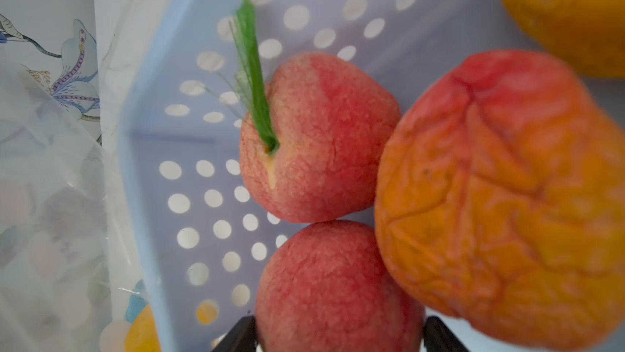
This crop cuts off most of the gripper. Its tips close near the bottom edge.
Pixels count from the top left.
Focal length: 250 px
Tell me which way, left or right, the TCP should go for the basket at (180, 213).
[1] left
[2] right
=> 1
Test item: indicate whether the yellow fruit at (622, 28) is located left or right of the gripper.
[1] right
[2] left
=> 1
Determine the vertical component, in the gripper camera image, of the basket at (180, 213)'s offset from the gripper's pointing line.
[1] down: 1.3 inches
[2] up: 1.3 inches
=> 2
